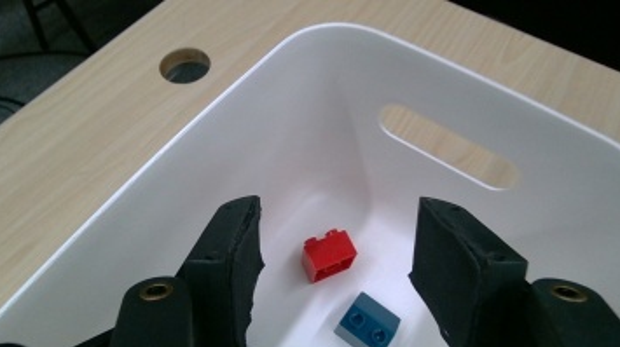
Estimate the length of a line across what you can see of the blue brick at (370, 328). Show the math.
Actual size ≈ 3.2 cm
Edge pixels: (346, 311), (390, 343)
Size in the image = √((390 − 346)² + (343 − 311)²) = 54 px
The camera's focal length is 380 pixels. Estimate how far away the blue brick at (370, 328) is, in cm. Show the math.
Distance = focal length × actual size / size in the image = 380 × 3.2 / 54 = 22.5 cm
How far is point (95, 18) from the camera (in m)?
1.32
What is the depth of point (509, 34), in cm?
40.8
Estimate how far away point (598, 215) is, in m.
0.17
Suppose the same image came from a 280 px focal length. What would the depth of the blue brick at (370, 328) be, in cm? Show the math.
Distance = focal length × actual size / size in the image = 280 × 3.2 / 54 = 16.6 cm
